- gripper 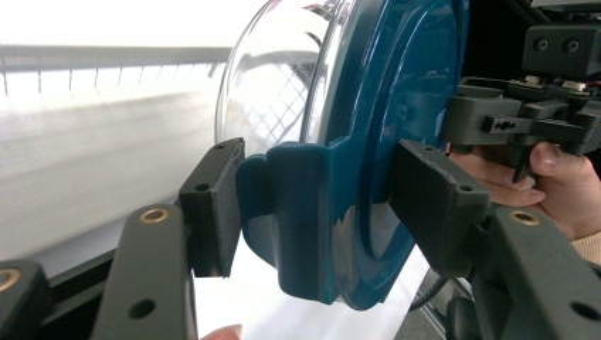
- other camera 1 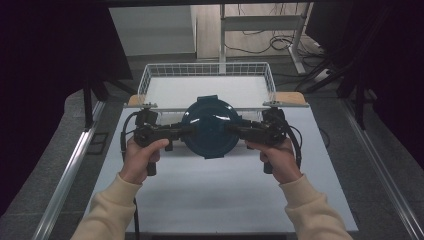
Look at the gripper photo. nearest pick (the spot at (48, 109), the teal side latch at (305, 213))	The teal side latch at (305, 213).
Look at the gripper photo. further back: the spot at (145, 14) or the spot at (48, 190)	The spot at (145, 14).
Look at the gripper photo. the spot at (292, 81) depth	4.6 inches.
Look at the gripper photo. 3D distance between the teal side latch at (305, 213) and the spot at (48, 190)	11.0 inches.
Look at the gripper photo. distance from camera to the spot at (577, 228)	10.1 inches.
